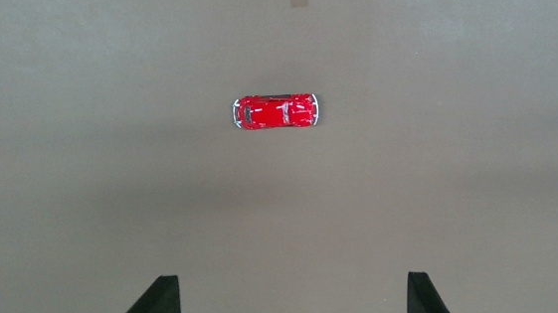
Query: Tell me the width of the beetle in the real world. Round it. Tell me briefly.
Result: It's about 4 cm across.
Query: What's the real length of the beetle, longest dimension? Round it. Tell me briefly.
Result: 11 cm, roughly.
